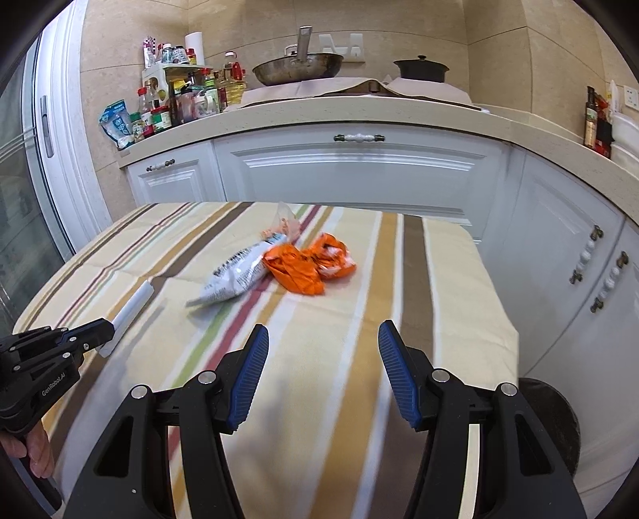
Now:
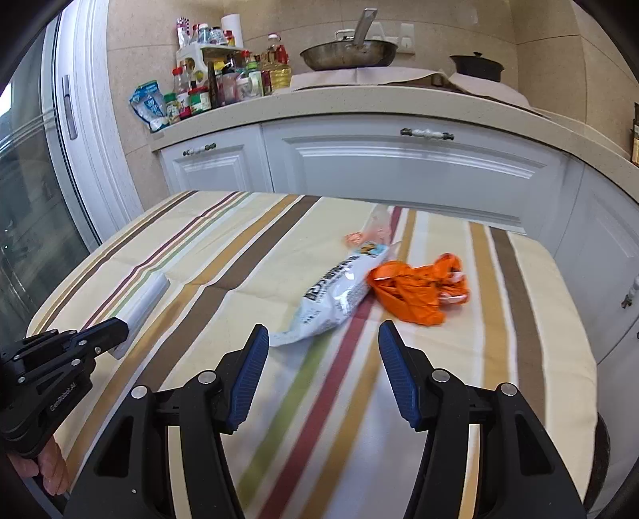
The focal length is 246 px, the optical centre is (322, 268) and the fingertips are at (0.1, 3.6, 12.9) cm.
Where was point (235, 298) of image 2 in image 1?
[172, 282]
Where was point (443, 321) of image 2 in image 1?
[325, 290]
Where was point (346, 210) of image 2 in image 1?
[272, 211]
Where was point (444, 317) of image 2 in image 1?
[325, 286]
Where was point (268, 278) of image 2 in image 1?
[199, 266]
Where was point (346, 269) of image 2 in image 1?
[247, 253]
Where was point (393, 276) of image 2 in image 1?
[280, 255]
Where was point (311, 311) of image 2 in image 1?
[212, 282]
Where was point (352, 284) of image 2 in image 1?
[251, 264]
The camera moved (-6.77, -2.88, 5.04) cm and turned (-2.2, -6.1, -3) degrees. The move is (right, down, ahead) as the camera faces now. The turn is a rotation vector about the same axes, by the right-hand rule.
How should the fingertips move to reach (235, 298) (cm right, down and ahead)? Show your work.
In image 1: (172, 282)
Lens distortion: noticeable, but triangulation still works here
Without the rotation = (172, 282) rotated by (2.2, 6.1, 3) degrees = (206, 265)
Disparity in y = 265 - 298 = -33 px
Pixels from centre = 265 - 268 = -3 px
Depth = (focal length * move down - pixels from centre * move ahead) / disparity = (246 * (-2.88) - (-3) * 5.04) / (-33) = (-708.48 - (-15.12)) / (-33) = -693.36 / (-33) = 21.0 cm
Right of the camera ~ -7.9 cm
Down from the camera ~ 2.6 cm
Offset = (right, down, depth) - fingertips = (-7.9, 2.6, 21.0) - (0.1, 3.6, 12.9) = (-8.0, -1.0, 8.1) cm
Would the fingertips close on that exact spot? no
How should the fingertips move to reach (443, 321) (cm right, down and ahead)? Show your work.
In image 1: (325, 290)
Lens distortion: too large to triangulate
Depth ~ 16.8 cm
Right of the camera ~ 9.2 cm
Down from the camera ~ 4.0 cm
Offset = (right, down, depth) - fingertips = (9.2, 4.0, 16.8) - (0.1, 3.6, 12.9) = (9.1, 0.4, 3.9) cm
Would the fingertips close on that exact spot? no
